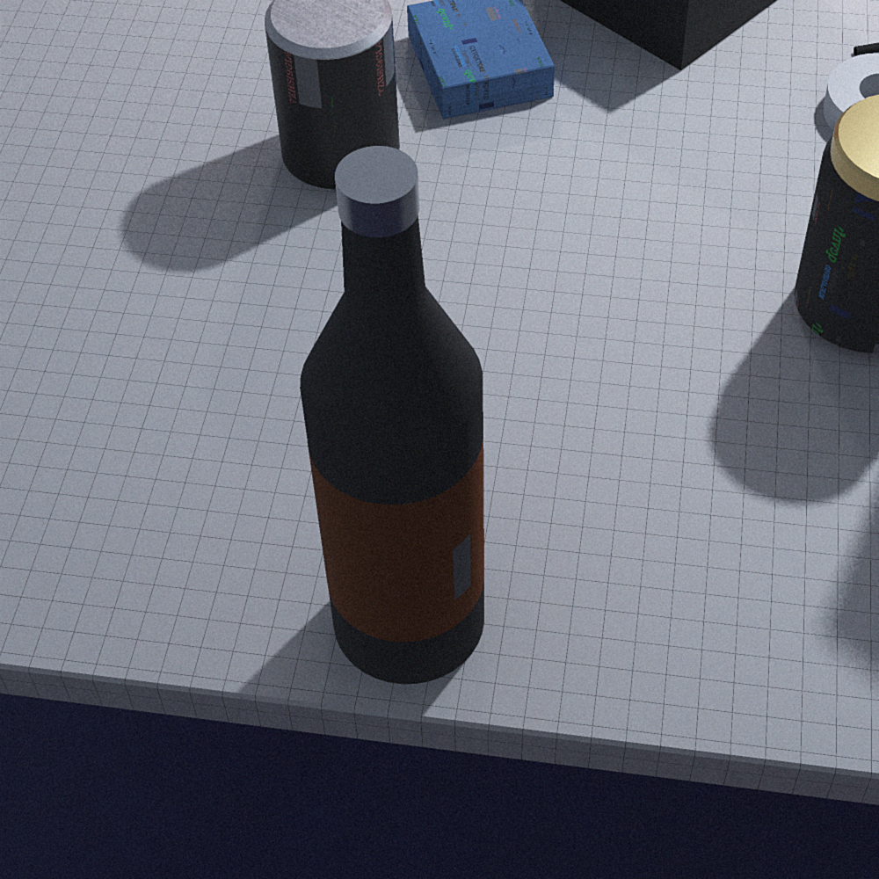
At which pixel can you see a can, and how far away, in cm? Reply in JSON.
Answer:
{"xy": [331, 82], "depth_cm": 95.6}

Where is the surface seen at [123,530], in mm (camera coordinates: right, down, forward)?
(-166, 48, 875)

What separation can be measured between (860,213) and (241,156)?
397 millimetres

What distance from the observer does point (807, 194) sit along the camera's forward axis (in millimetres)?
1017

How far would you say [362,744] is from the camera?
1.756 metres

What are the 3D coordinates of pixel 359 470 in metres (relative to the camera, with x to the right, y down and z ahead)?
(-0.033, 0.013, 0.682)

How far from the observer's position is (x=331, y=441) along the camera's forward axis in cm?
67.6

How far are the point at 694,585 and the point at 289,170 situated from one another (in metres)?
0.377

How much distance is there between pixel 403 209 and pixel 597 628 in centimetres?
30.6

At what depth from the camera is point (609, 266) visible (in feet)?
3.227

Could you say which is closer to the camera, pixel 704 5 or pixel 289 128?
pixel 289 128

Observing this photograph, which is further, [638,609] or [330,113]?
[330,113]

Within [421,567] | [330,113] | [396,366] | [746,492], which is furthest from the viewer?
[330,113]

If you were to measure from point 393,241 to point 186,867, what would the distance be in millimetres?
1204

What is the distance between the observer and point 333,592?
2.575 ft

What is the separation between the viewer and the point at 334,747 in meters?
1.755

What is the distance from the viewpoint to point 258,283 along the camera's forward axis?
98.2 centimetres

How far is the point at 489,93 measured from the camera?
1.059m
